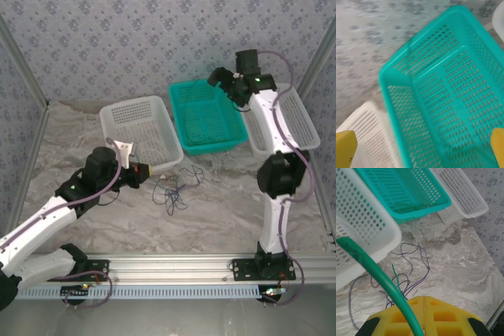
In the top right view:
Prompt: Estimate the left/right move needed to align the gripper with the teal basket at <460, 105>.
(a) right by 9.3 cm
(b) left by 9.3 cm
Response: (a) right by 9.3 cm

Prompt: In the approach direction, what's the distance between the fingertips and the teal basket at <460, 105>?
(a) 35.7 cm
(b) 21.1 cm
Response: (b) 21.1 cm

